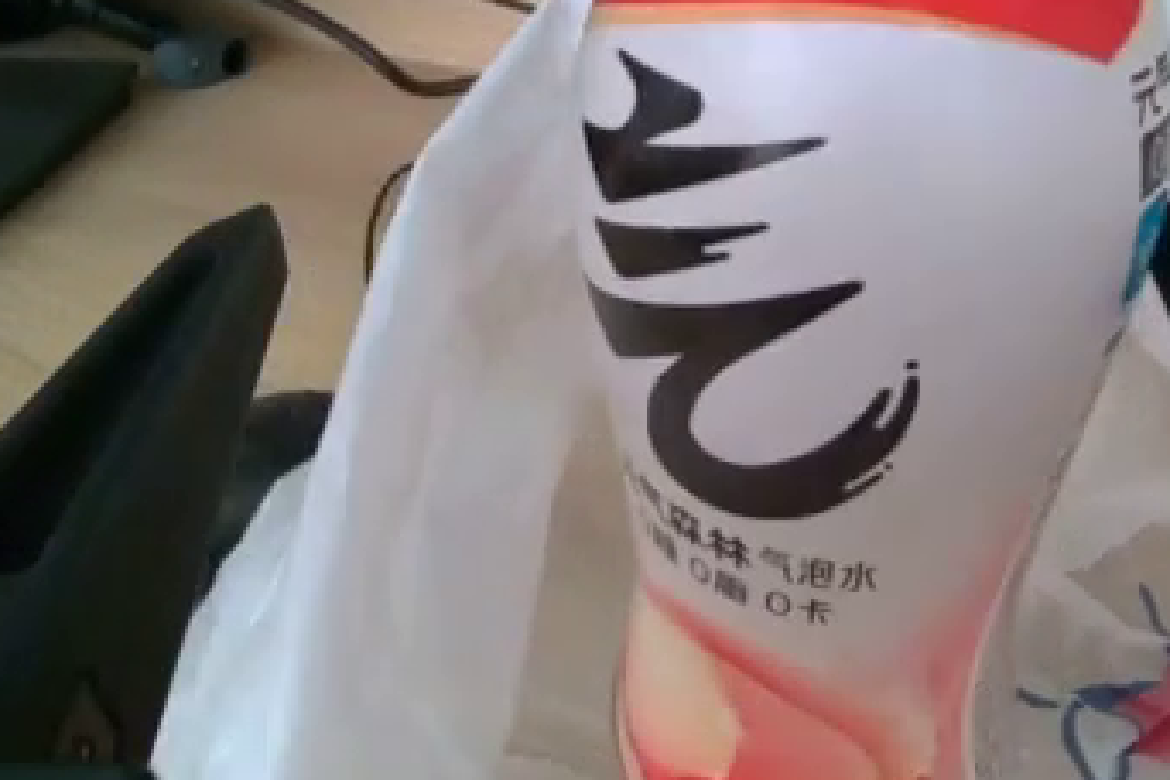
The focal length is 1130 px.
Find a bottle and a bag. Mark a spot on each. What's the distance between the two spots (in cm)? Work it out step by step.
Bottle: pixel (870, 354), depth ~ 11.4 cm
Bag: pixel (422, 593), depth ~ 17.3 cm
Difference across the image ~ 6.9 cm
Depth difference = 17.3 - 11.4 = 5.9 cm
Distance = sqrt(difference across the image**2 + depth difference**2) = sqrt(6.9**2 + 5.9**2) = 9.1 cm
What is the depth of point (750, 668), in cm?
14.9
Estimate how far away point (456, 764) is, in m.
0.186
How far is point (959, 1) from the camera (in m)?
0.103
